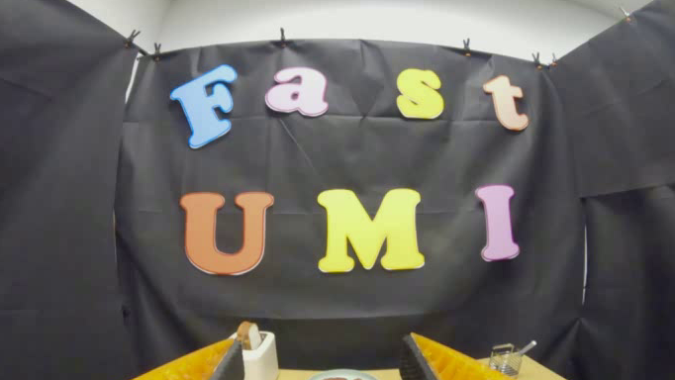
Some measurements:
What's the range from the camera to the point at <544, 345>?
A: 94.9 cm B: 63.3 cm C: 28.1 cm D: 42.2 cm
A
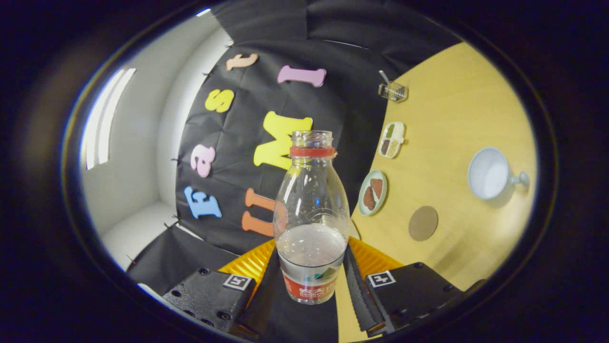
What's the range from the camera to the black cloth at <237, 157>?
A: 52.4 cm B: 89.4 cm
B
